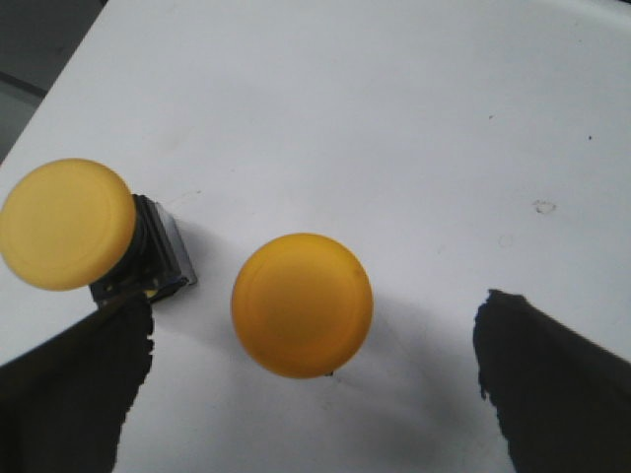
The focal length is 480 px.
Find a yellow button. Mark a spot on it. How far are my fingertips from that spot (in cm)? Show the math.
Where the fingertips would meet: pixel (314, 354), depth ≈ 11.6 cm
Yellow button: pixel (69, 214), depth ≈ 13.4 cm
Ahead = object depth - fingertip depth = 13.4 - 11.6 = 1.8 cm
Right of the fingertips ≈ -6.7 cm
Down from the fingertips ≈ -3.4 cm
Total distance = √(ahead² + right² + down²) = √(1.8² + (-6.7)² + (-3.4)²) = 7.7 cm
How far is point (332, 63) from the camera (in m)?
0.240
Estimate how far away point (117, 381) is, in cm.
9.6
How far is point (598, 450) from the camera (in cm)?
7.2
